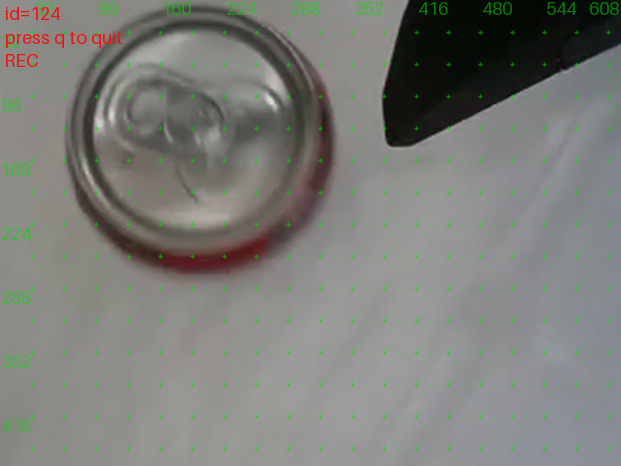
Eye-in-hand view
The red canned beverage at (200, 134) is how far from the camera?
approx. 25.7 centimetres

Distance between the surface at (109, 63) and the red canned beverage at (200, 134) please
approx. 5.0 centimetres

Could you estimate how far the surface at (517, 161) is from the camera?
approx. 26.7 centimetres

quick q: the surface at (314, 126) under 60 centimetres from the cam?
yes

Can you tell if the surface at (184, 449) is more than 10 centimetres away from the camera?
yes

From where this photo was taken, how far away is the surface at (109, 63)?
approx. 25.7 centimetres

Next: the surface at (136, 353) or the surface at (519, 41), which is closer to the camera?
the surface at (519, 41)

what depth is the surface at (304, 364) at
approx. 25.5 centimetres

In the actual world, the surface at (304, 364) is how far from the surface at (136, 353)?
approx. 6.9 centimetres

